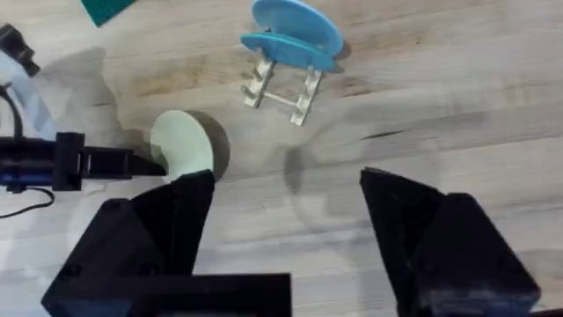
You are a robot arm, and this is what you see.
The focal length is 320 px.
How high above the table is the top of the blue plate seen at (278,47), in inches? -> Its top is 4.5 inches up.
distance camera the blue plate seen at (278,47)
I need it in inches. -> It's about 14.3 inches away.
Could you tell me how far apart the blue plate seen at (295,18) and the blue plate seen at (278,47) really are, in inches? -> Best guess: 1.4 inches.
